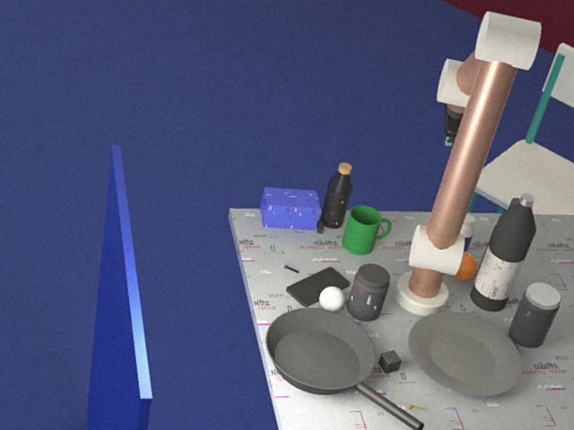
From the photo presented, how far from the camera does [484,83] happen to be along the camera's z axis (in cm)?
212.1

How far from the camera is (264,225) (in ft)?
8.547

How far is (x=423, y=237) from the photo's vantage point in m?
2.368

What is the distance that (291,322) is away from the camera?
7.624ft

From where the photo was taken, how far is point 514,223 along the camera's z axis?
2369mm

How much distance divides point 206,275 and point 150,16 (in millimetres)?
1811

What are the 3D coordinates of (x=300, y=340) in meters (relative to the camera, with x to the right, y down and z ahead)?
(0.028, 0.275, 2.313)

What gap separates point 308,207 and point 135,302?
0.649 meters

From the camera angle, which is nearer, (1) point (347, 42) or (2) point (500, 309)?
(2) point (500, 309)

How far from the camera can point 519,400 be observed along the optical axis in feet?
7.523

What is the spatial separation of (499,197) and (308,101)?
1.368m

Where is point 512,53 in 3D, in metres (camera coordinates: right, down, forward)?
(0.437, -0.314, 2.055)

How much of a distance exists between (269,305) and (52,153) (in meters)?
1.868

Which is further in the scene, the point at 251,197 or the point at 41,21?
the point at 41,21

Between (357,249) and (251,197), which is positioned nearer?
(357,249)

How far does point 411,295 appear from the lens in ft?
8.044

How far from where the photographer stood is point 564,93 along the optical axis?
3.616 metres
